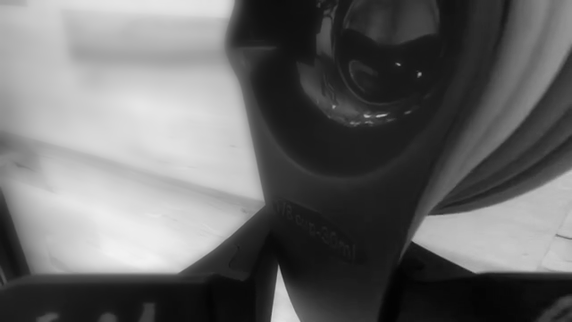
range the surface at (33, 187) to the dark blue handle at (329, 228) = 29.2 cm.
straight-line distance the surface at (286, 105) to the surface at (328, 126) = 1.1 cm.
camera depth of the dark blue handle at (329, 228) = 6.9 cm.
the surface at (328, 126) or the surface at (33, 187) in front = The surface at (328, 126).
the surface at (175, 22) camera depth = 14.7 cm.
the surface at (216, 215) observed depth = 18.2 cm.
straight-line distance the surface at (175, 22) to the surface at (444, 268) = 15.5 cm.
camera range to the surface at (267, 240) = 7.7 cm.
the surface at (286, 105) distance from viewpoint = 7.1 cm.
